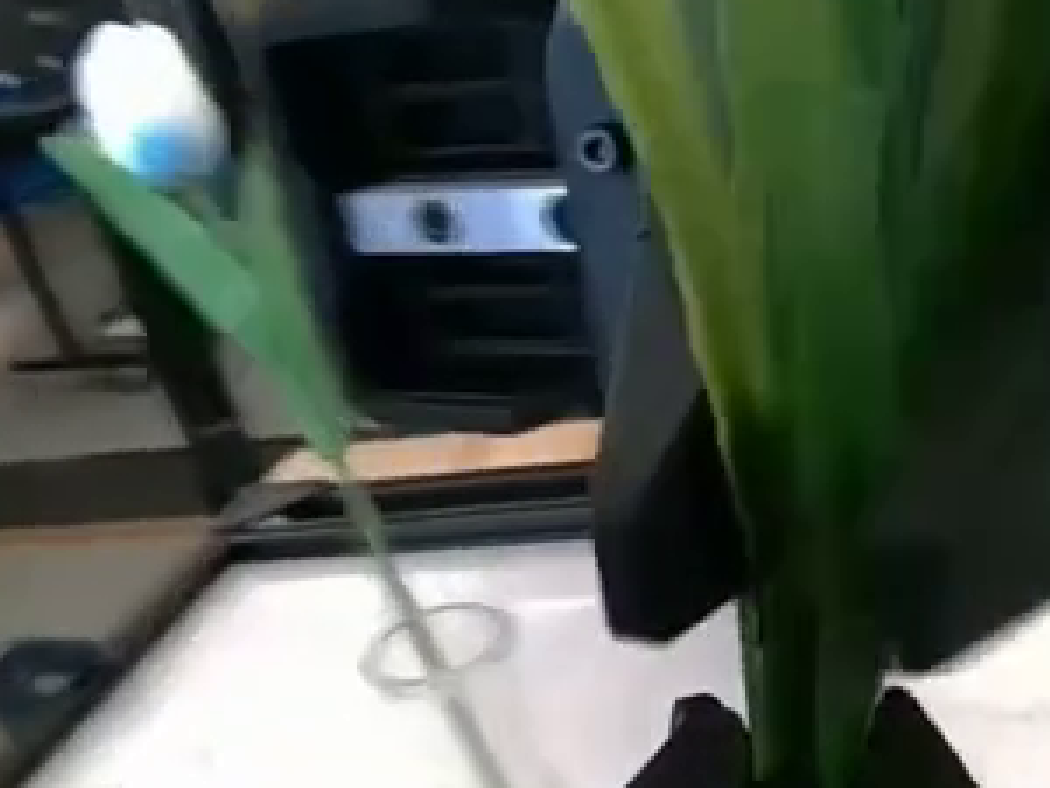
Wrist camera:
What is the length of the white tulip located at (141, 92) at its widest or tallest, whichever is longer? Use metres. 0.053 m.
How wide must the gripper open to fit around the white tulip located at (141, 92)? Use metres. 0.034 m.
